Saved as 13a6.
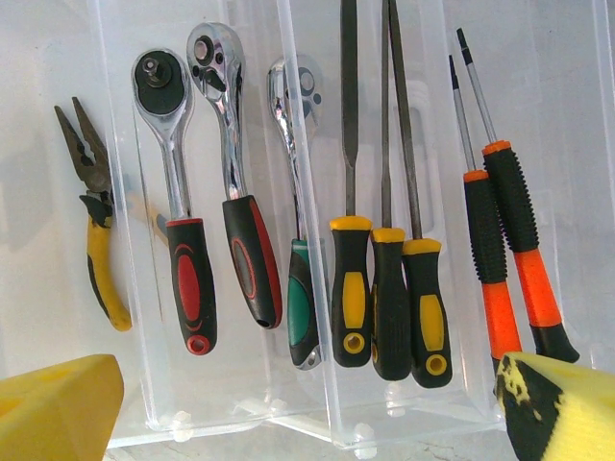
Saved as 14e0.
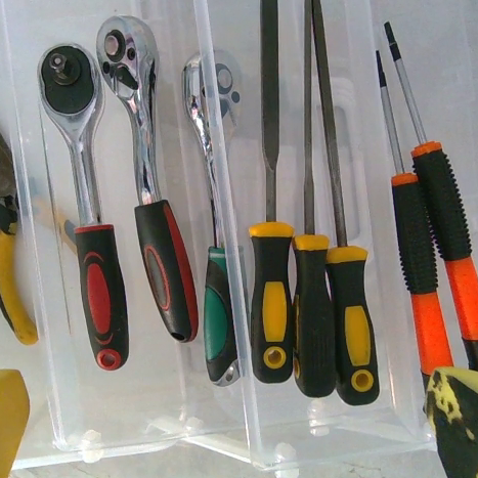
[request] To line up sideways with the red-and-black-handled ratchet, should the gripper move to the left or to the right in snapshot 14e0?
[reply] left
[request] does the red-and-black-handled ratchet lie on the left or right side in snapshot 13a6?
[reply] left
